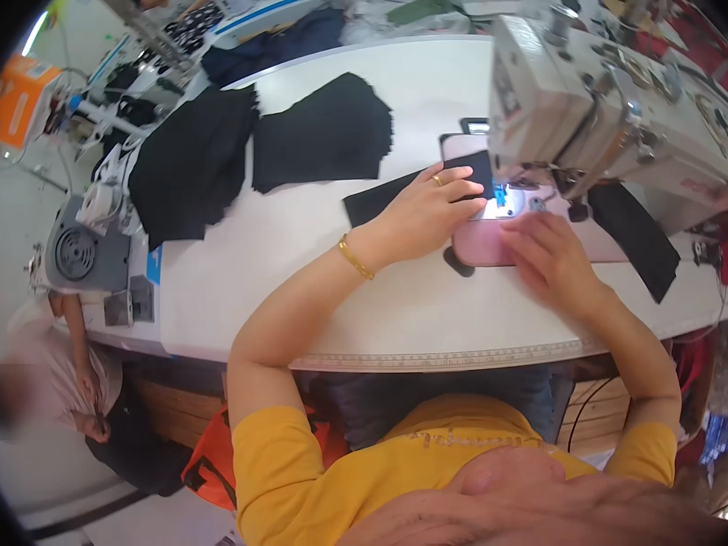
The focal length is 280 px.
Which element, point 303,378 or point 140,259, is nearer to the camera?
point 140,259

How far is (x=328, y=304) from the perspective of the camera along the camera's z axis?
0.915ft

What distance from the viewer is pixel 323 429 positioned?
49.0 cm

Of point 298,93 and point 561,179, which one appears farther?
point 298,93

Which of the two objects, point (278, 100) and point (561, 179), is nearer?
point (561, 179)

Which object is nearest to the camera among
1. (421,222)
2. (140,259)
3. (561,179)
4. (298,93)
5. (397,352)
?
(561,179)

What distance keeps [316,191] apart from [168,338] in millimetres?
368

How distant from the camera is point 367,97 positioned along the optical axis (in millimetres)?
362

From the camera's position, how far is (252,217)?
38.2 cm

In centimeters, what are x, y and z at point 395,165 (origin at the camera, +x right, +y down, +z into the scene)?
(4.0, -13.8, 34.2)

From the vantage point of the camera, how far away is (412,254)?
0.270 meters

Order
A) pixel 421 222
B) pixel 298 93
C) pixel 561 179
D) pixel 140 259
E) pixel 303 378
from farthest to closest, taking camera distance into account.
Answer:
1. pixel 303 378
2. pixel 140 259
3. pixel 298 93
4. pixel 421 222
5. pixel 561 179

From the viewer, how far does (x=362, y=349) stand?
325 mm

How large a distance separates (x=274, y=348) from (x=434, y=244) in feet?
0.631

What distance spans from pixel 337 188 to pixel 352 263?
136 millimetres

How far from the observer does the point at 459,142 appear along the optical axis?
0.328 m

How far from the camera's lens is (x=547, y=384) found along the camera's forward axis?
0.415 meters

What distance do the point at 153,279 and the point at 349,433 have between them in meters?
0.493

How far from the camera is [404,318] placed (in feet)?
1.042

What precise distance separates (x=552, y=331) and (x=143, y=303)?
2.287ft

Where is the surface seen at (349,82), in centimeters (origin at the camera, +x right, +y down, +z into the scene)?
(-2.7, -30.7, 37.5)

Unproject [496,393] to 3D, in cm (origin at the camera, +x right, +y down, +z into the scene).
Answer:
(21.9, 19.9, 39.5)

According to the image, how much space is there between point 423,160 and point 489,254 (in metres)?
0.147
